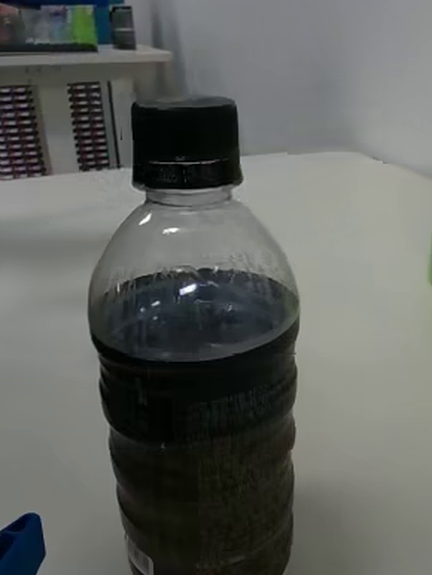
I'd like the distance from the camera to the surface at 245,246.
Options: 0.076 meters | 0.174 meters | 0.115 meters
0.174 meters
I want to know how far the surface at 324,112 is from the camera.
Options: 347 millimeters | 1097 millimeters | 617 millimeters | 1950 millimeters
1097 millimeters
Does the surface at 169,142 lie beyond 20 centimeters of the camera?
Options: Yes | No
No
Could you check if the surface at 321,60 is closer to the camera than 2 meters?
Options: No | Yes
Yes
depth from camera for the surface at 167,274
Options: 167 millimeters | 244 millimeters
167 millimeters
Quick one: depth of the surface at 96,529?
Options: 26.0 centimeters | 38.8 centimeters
26.0 centimeters
